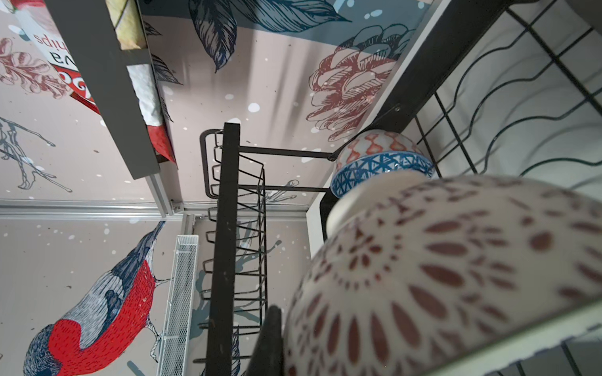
Of the point at x=134, y=0 and the point at x=368, y=82, the camera is closer to the point at x=134, y=0.
The scene depth at the point at x=312, y=10 is 36 centimeters.
From the look of it, the point at x=21, y=348 is 59 centimeters from the camera.
The estimated depth of the point at x=255, y=121 from the camera is 54 centimeters.
